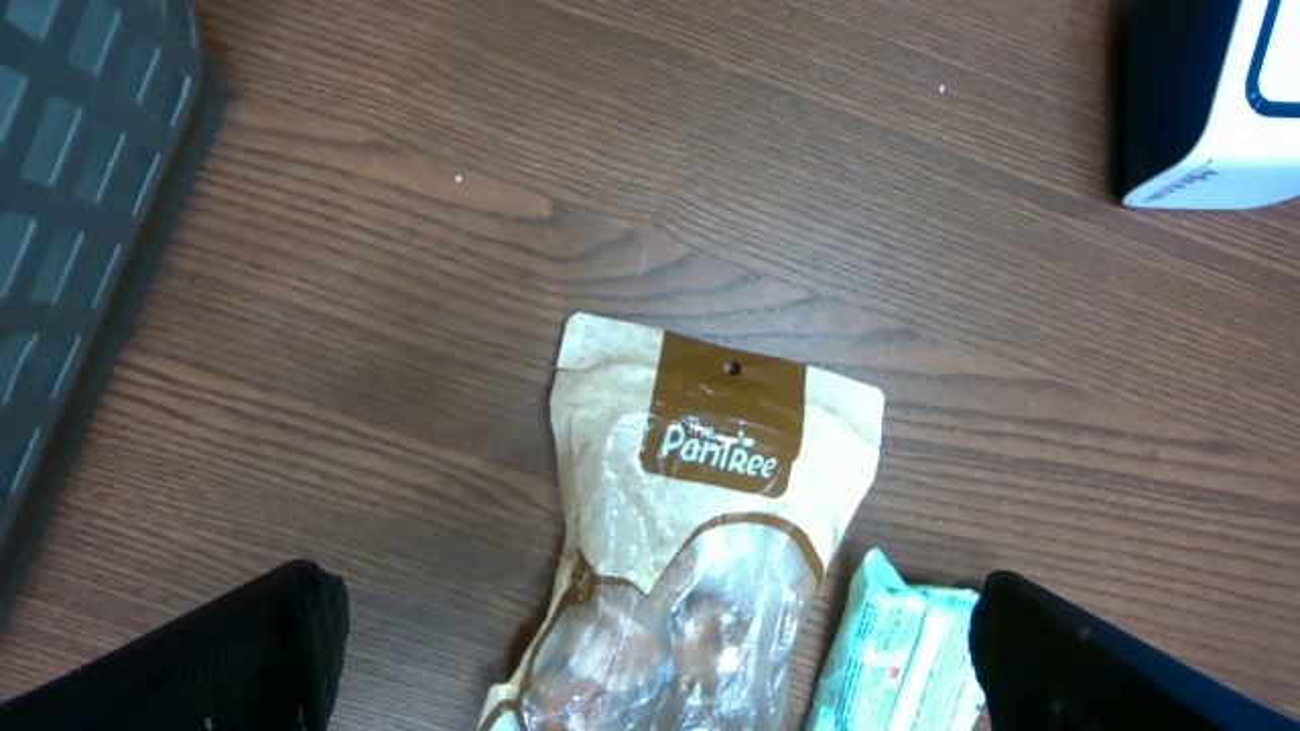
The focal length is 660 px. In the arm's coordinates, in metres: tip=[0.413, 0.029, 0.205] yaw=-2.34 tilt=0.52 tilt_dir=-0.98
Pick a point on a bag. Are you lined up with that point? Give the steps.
Bag: at (709, 506)
Spot straight below the gripper: (597, 469)
Error right in the picture: about 0.049 m
Error up in the picture: about -0.017 m
Picture right, in the arm's axes = (cos(yaw), sin(yaw)) = (cos(-2.34), sin(-2.34)) = (-0.696, -0.718)
Picture up, in the arm's axes = (-sin(yaw), cos(yaw)) = (0.718, -0.696)
Move = error right * picture right + error up * picture up = 0.049 * (-0.696, -0.718) + (-0.017) * (0.718, -0.696) = (-0.046, -0.023) m
Target = tip + move = (0.413, 0.029) + (-0.046, -0.023) = (0.367, 0.006) m
Length of the move = sqrt((-0.046)^2 + (-0.023)^2) = 0.051 m
Lined up (within 0.02 m)? 0.051 >= 0.02, so no
